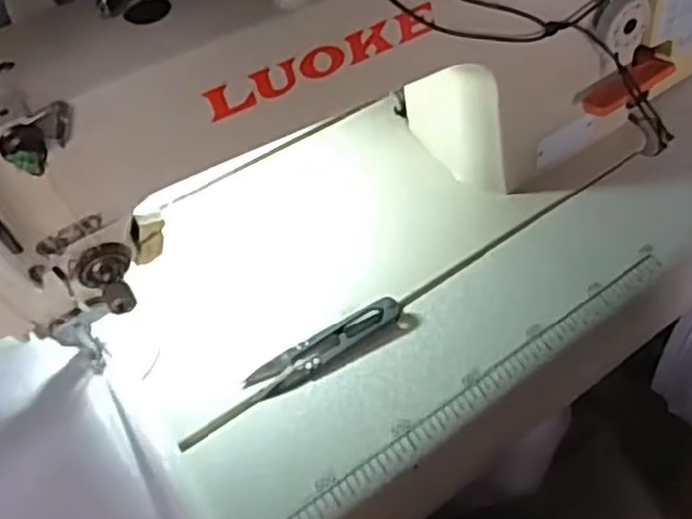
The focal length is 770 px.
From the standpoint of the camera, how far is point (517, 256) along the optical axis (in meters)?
0.53

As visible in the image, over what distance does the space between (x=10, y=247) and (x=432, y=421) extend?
242mm

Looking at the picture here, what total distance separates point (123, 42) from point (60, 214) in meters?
0.09

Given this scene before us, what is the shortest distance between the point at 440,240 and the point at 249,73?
21.4cm

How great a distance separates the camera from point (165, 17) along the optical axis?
1.237 ft

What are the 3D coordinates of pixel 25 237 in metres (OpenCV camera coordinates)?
(-0.142, -0.013, 0.389)

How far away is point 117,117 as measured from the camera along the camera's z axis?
370mm

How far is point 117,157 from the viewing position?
384 mm

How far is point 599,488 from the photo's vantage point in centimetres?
115.6

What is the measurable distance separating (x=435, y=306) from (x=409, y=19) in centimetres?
20.0

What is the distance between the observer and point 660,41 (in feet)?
1.67

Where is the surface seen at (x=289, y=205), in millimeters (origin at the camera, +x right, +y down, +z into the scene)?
(-39, -42, 598)

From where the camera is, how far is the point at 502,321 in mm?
500

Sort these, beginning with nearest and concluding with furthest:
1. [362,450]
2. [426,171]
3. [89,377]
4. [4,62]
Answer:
[4,62]
[362,450]
[89,377]
[426,171]

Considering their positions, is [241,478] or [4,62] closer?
[4,62]

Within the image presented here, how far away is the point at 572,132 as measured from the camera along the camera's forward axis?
54.7 centimetres

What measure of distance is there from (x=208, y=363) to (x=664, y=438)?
2.621ft

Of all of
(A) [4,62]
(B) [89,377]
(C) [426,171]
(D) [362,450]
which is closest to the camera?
(A) [4,62]

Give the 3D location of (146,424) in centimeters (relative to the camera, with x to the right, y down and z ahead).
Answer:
(-11.2, 9.4, 50.2)

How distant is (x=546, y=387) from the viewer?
0.48 m

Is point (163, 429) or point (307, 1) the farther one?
point (163, 429)

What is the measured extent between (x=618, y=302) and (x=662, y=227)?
72 millimetres

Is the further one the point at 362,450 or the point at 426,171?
the point at 426,171
